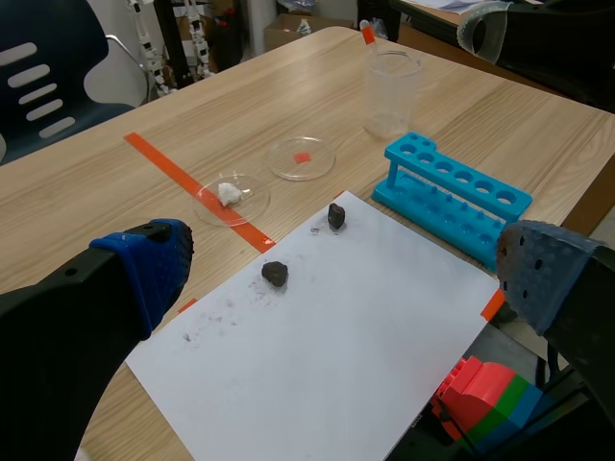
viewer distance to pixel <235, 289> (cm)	37.4
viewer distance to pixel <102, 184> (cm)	48.6
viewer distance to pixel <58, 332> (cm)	6.9
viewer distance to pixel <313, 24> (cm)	221.4
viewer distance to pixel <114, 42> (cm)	162.6
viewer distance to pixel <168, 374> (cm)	31.7
